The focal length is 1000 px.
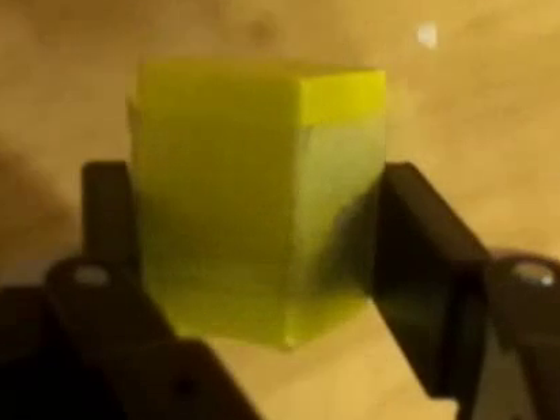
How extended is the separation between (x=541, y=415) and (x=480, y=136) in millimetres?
212

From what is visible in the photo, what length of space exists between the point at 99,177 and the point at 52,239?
11.2 cm

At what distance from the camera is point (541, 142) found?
0.315 metres

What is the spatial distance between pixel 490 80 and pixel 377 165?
142 millimetres

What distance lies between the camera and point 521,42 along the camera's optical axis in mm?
298

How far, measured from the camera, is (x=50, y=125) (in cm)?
24.8

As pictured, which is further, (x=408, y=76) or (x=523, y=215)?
(x=523, y=215)

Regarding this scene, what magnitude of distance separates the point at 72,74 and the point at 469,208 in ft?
0.430

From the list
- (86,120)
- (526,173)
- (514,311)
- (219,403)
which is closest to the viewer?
(219,403)

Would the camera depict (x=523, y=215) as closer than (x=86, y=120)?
No

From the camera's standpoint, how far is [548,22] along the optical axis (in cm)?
29.9

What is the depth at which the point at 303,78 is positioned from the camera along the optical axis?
153mm

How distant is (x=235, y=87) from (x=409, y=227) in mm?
33

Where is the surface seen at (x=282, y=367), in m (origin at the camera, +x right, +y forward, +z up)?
(-0.001, 0.309, -0.047)

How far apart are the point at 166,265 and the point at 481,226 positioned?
0.584 ft

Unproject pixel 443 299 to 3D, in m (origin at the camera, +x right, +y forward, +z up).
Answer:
(0.021, 0.144, -0.012)

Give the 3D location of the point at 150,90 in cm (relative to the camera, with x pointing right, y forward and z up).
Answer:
(-2.0, 15.5, 1.9)

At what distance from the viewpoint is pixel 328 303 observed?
0.165 m

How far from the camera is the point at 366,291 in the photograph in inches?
6.72

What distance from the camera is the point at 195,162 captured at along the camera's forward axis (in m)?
0.155

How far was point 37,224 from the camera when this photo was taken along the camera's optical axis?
0.257 metres

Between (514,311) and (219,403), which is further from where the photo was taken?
(514,311)

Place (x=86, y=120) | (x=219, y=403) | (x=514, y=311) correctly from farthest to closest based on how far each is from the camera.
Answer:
1. (x=86, y=120)
2. (x=514, y=311)
3. (x=219, y=403)
